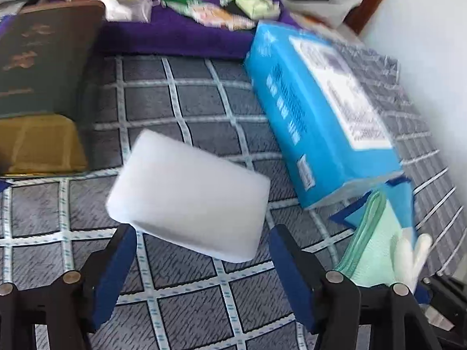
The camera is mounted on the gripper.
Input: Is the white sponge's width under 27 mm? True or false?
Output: False.
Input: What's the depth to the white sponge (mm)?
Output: About 121 mm.
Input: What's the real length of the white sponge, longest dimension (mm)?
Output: About 80 mm.
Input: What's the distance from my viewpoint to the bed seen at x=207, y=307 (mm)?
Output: About 122 mm.
